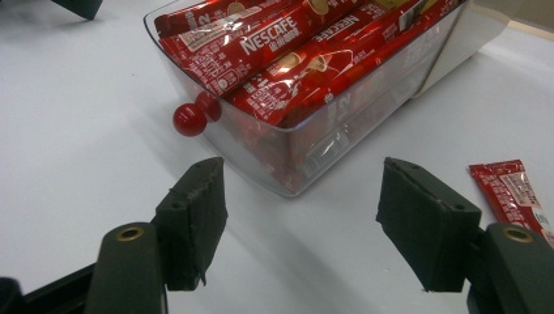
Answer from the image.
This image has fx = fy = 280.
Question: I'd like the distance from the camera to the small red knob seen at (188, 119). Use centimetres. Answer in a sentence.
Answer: The z-distance from the camera to the small red knob seen at (188, 119) is 14.2 cm.

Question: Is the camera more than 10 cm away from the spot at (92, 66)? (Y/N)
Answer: Y

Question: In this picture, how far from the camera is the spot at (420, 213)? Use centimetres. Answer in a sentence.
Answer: The camera sees the spot at (420, 213) at a depth of 7.7 cm.

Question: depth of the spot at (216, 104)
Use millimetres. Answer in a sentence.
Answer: In this image, the depth of the spot at (216, 104) is roughly 128 mm.

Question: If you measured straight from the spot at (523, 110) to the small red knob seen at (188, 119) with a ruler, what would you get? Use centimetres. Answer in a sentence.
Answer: From the spot at (523, 110) to the small red knob seen at (188, 119) it is 25.3 cm.

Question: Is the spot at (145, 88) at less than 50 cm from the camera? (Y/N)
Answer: Y

